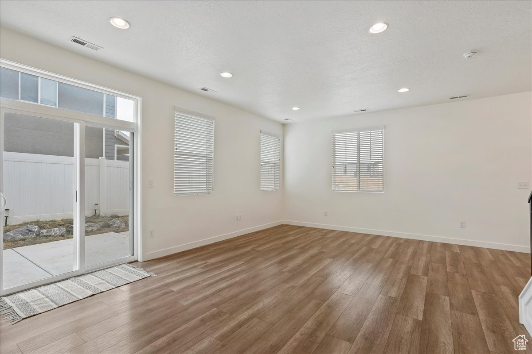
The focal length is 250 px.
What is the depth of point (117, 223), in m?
3.668
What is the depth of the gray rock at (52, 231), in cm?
309.4
